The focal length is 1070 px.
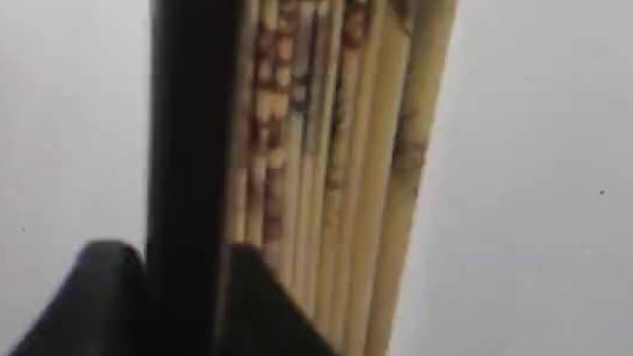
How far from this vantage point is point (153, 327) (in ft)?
0.32

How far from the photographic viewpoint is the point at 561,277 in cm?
25.8

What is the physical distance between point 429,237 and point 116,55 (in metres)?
0.20

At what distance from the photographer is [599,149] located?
25.3 centimetres

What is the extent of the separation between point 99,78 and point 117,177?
0.05 meters

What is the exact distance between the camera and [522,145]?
0.27 meters

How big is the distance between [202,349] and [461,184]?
19.4cm

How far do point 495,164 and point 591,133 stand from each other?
28 mm

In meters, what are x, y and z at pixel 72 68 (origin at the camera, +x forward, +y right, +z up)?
(0.486, -0.112, 0.050)

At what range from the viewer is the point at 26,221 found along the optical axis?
1.659ft

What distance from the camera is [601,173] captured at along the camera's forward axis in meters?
0.25

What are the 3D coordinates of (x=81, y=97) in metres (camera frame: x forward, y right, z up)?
(0.473, -0.105, 0.036)

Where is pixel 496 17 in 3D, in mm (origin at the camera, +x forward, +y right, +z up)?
(278, 45, 41)

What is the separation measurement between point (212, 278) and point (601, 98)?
0.17 metres

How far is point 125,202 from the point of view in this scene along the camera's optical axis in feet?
1.41

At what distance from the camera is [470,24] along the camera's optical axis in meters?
0.29

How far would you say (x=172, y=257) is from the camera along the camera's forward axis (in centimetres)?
10.0
